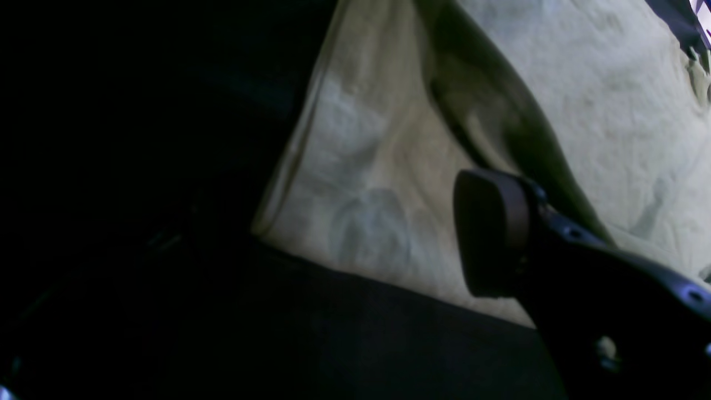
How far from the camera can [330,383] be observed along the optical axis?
12.0 centimetres

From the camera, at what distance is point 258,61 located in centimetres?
11.9

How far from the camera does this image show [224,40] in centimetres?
11.4

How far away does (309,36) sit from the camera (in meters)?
0.127

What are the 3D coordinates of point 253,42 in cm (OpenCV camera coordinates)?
(-4.3, -6.3, 11.8)

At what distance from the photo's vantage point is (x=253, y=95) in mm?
116

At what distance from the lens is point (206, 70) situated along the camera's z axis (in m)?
0.111

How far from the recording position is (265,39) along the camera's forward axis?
0.120 metres

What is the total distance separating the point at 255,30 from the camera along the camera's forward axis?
0.119 meters

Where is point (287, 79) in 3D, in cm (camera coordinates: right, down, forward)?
(-3.0, -5.0, 12.2)

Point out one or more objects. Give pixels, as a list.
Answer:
- T-shirt (582,83)
